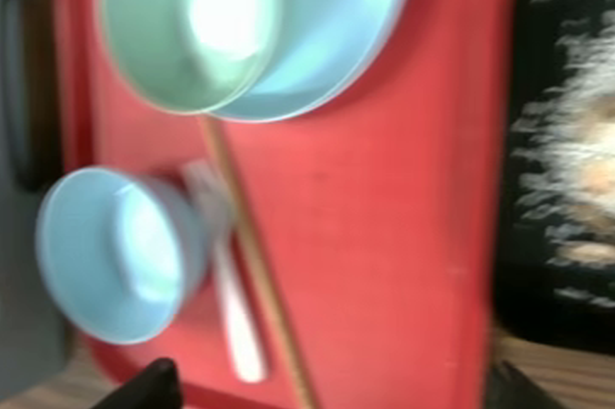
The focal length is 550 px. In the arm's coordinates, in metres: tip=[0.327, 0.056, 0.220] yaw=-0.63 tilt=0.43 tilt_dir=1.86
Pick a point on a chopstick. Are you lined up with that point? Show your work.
Chopstick: pixel (262, 280)
Going straight down, the gripper lands at: (475, 181)
Gap right in the image ≈ -0.135 m
Gap up in the image ≈ -0.076 m
Image right, in the arm's axes = (cos(yaw), sin(yaw)) = (cos(-0.63), sin(-0.63)) = (0.808, -0.589)
Image up, in the arm's axes = (-sin(yaw), cos(yaw)) = (0.589, 0.808)
Move = gap right × image right + gap up × image up = -0.135 × (0.808, -0.589) + (-0.076) × (0.589, 0.808) = (-0.154, 0.018) m
Goal = tip + move = (0.327, 0.056) + (-0.154, 0.018) = (0.173, 0.074) m
Distance to move = √((-0.154)² + 0.018²) = 0.155 m
Lined up (within 0.02 m)? 0.155 ≥ 0.02, so no
